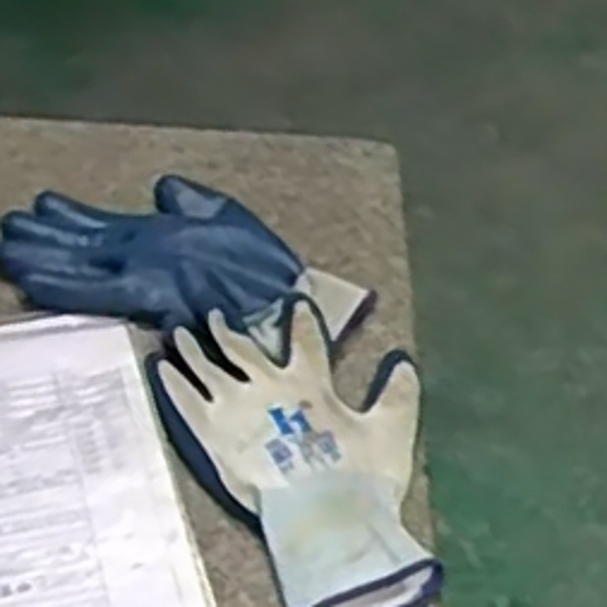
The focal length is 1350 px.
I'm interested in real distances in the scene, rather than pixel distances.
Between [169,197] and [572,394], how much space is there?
755mm

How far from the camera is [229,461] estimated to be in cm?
68.2

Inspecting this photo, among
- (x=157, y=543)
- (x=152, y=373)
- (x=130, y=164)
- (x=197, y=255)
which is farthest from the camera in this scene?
(x=130, y=164)

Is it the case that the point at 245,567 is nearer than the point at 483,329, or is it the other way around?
the point at 245,567

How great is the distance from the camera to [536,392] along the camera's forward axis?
1.474 meters

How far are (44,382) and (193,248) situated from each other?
0.437 feet

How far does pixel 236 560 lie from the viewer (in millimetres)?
654

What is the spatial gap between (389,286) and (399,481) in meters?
0.156

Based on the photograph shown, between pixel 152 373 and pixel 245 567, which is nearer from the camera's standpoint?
pixel 245 567

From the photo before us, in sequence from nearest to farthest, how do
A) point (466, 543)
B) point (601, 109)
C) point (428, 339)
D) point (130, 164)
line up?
1. point (130, 164)
2. point (466, 543)
3. point (428, 339)
4. point (601, 109)

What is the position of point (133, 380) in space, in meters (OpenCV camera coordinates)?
(-0.091, 0.041, 0.726)

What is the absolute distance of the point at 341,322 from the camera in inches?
30.53

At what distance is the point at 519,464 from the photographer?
4.574 ft

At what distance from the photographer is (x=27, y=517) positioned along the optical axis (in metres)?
0.652

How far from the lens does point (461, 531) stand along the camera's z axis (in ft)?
4.295

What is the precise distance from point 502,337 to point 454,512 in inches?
11.09

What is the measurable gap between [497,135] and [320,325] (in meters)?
1.193

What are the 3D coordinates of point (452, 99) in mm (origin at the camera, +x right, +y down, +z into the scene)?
(209, -285, 1922)

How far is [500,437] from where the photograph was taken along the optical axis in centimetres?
141.4

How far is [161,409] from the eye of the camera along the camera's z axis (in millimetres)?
704

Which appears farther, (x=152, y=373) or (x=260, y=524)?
(x=152, y=373)

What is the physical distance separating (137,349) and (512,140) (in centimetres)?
121.7

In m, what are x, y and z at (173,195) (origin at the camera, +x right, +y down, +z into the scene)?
(-0.080, -0.066, 0.841)
